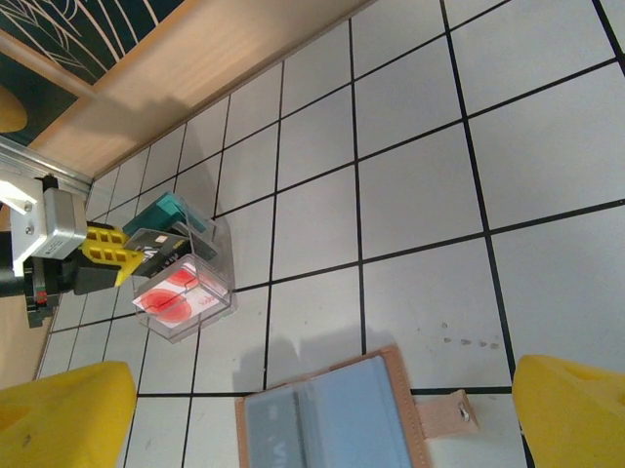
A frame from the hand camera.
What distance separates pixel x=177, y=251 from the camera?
40.3 cm

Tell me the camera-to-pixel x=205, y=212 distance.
48.2 cm

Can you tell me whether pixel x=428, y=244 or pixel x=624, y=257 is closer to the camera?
pixel x=624, y=257

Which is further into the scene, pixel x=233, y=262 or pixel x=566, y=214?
pixel x=233, y=262

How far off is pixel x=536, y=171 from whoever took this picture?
25.7 cm

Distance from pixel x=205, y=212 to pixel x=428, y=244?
29.6 cm

